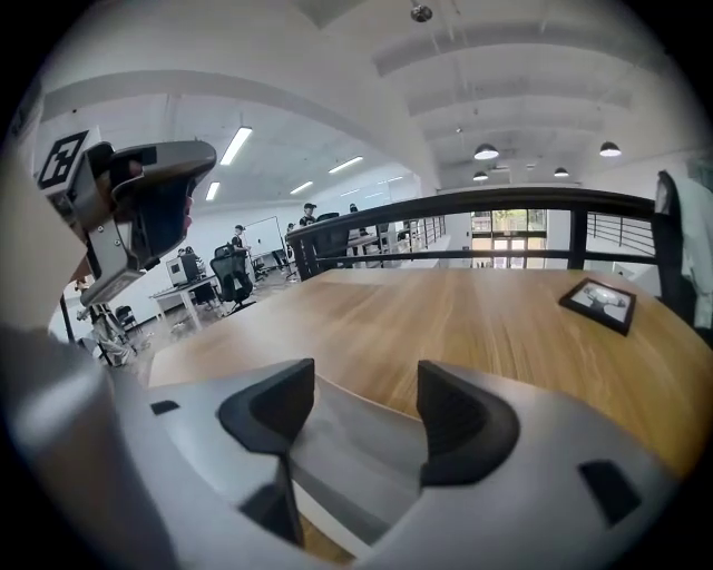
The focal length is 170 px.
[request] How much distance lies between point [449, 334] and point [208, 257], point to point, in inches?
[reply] 274 inches.
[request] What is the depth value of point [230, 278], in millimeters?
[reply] 2059 millimeters.
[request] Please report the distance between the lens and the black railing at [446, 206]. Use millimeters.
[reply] 592 millimeters.
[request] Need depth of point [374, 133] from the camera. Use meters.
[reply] 1.90 meters.
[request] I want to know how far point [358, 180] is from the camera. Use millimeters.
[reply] 5318 millimeters.
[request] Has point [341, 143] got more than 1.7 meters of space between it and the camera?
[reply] Yes.
